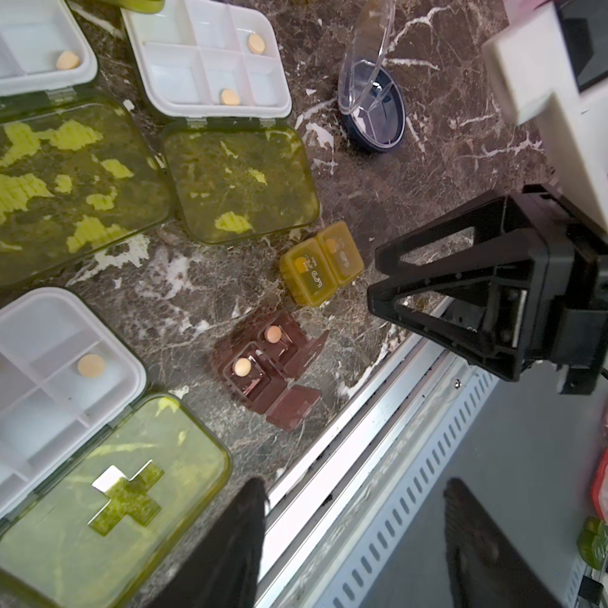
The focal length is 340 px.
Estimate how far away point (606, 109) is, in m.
0.134
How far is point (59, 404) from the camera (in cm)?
15.7
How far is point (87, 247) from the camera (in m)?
0.181
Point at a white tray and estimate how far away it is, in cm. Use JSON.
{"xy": [194, 58], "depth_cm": 20.3}
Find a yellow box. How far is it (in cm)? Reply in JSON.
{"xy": [336, 241], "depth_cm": 25.2}
